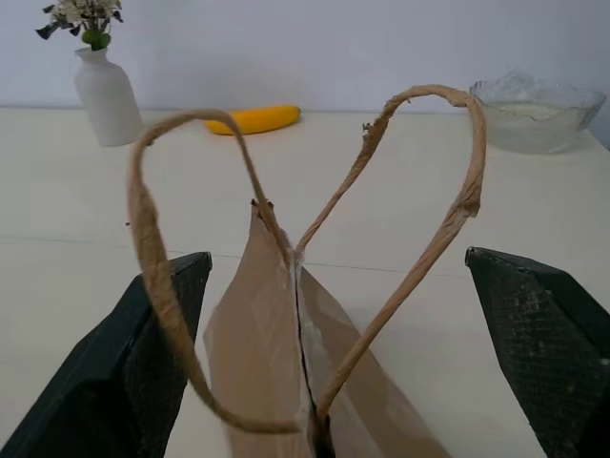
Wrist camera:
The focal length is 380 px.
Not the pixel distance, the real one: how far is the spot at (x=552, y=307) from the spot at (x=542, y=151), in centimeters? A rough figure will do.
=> 55 cm.
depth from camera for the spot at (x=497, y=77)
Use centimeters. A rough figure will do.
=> 61 cm.
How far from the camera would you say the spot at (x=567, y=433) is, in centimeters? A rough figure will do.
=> 6 cm.
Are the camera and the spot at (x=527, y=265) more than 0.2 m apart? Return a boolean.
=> False
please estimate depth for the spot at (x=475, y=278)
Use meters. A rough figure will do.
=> 0.10 m.
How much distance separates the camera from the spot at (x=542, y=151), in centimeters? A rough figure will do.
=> 52 cm.
